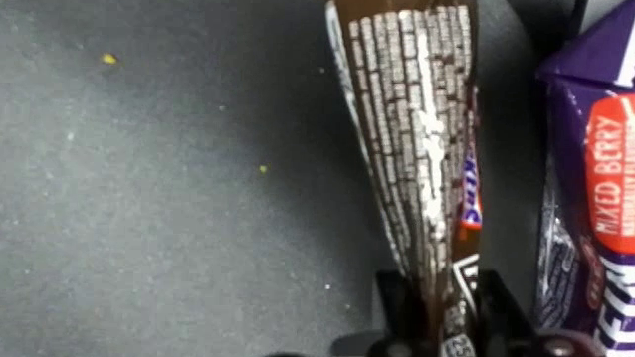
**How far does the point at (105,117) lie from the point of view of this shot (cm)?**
19.2 centimetres

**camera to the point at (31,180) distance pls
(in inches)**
7.6 inches

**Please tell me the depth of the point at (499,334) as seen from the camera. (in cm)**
14.0 centimetres

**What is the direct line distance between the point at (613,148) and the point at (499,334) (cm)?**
5.8 centimetres

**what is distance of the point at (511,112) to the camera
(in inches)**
7.9 inches

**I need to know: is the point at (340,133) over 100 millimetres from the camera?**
Yes

